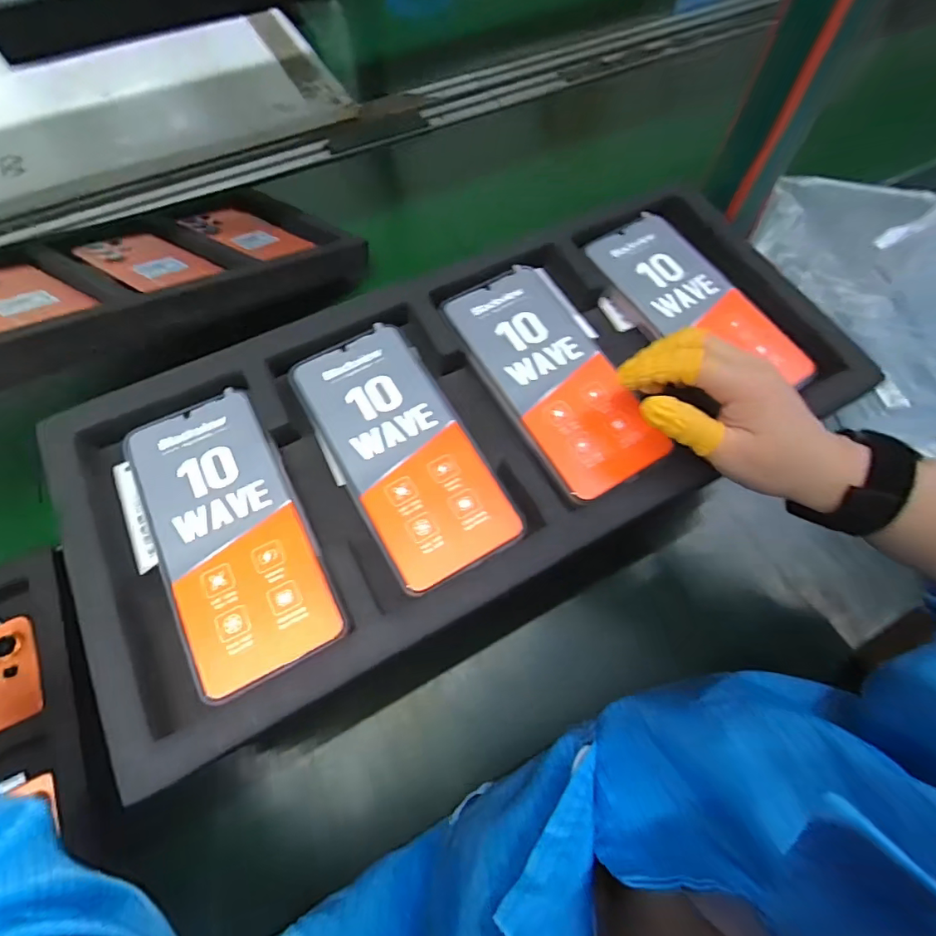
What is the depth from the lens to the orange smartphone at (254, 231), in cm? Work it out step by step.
Edge pixels: (177, 220), (315, 246)
Real size across the line of sight ≈ 15.6 cm
Apparent size = √((315 - 177)² + (246 - 220)²) = 140 px
Focal length ≈ 500 px
Depth = focal length · real size / apparent size = 500 · 15.6 / 140 = 55.7 cm
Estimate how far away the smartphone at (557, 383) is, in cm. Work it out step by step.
Edge pixels: (489, 282), (627, 480)
Real size across the line of sight ≈ 15.9 cm
Apparent size = √((627 - 489)² + (480 - 282)²) = 241 px
Depth = focal length · real size / apparent size = 500 · 15.9 / 241 = 33.0 cm
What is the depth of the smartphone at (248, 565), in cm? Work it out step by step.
Edge pixels: (176, 413), (278, 672)
Real size across the line of sight ≈ 15.7 cm
Apparent size = √((278 - 176)² + (672 - 413)²) = 278 px
Depth = focal length · real size / apparent size = 500 · 15.7 / 278 = 28.2 cm
